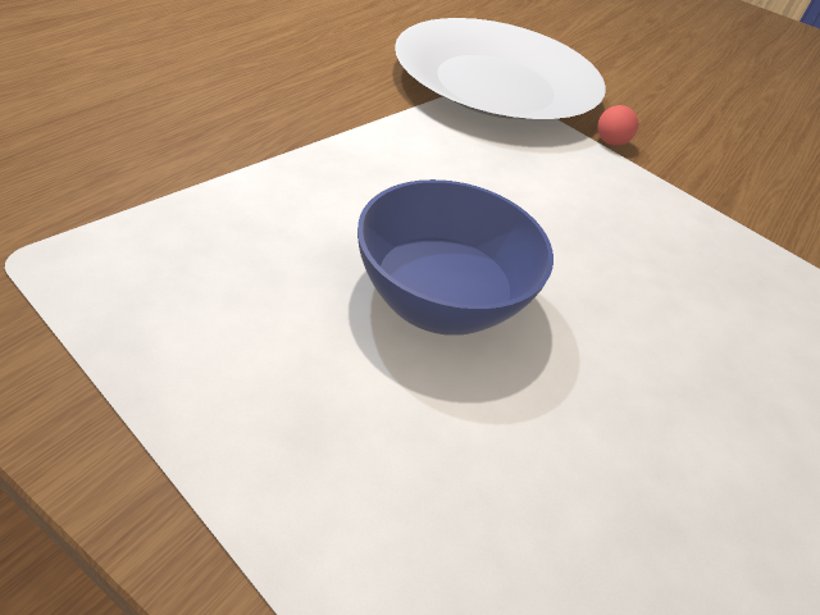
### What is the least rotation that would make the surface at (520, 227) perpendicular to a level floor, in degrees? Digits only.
14

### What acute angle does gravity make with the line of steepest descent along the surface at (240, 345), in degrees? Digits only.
90

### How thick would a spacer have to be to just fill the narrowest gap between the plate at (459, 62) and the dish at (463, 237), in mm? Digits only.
141

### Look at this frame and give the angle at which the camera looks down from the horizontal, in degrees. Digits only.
44

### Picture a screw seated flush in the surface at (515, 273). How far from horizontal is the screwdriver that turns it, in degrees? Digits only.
30

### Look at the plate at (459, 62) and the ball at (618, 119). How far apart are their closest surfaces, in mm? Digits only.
9

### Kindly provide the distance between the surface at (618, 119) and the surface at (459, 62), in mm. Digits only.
174

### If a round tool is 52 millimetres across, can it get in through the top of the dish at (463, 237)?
Yes.

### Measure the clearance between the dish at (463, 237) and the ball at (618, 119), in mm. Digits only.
193

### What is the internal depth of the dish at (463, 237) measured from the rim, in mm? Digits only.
34

